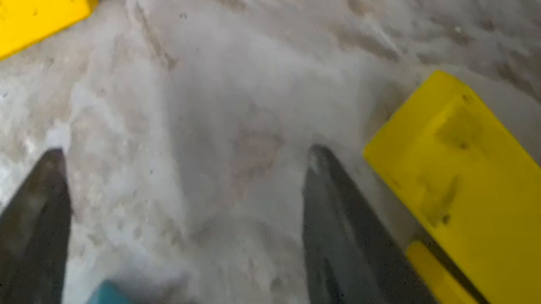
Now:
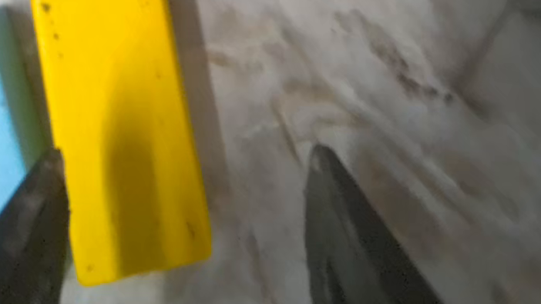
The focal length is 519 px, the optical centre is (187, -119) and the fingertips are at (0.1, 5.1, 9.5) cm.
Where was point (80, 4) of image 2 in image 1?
out of view
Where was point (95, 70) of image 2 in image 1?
out of view
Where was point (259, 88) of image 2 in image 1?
out of view
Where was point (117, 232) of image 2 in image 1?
[5, 12]
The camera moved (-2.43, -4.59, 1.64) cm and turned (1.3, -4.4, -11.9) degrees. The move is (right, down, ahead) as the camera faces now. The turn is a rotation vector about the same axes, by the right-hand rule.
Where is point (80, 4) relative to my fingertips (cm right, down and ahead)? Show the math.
Same point in image 1: out of view, so can't triangulate
Estimated depth ≈ 11.5 cm
Right of the camera ≈ -2.4 cm
Down from the camera ≈ 2.5 cm
From the fingertips = (right, down, depth) − fingertips = (-2.4, 2.5, 11.5) − (0.1, 5.1, 9.5) = (-2.5, -2.6, 2.0) cm
Between the fingers? no
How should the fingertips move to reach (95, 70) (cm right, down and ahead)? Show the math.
Same point in image 1: out of view, so can't triangulate
Estimated depth ≈ 11.4 cm
Right of the camera ≈ -2.0 cm
Down from the camera ≈ 3.9 cm
From the fingertips = (right, down, depth) − fingertips = (-2.0, 3.9, 11.4) − (0.1, 5.1, 9.5) = (-2.1, -1.2, 1.9) cm
Between the fingers? no
